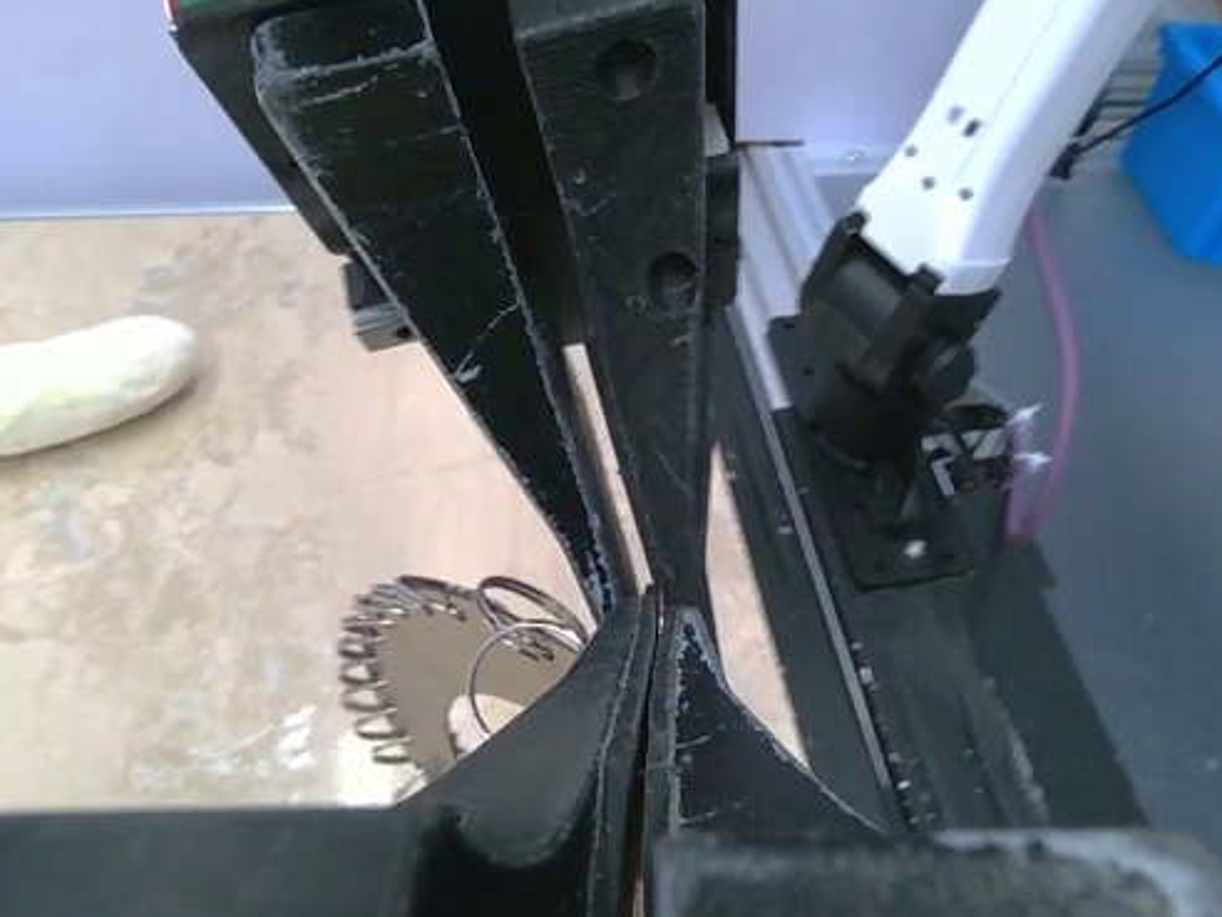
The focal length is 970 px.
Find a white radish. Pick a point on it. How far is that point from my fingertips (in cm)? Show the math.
Where the fingertips would meet: at (657, 623), depth ≈ 14.8 cm
White radish: at (50, 386), depth ≈ 47.4 cm
Ahead = object depth - fingertip depth = 47.4 - 14.8 = 32.6 cm
Right of the fingertips ≈ -31.8 cm
Down from the fingertips ≈ -6.2 cm
Straight-line distance = √(ahead² + right² + down²) = √(32.6² + (-31.8)² + (-6.2)²) = 46.0 cm
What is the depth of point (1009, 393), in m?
0.618
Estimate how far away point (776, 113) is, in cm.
73.5
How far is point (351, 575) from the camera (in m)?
0.481
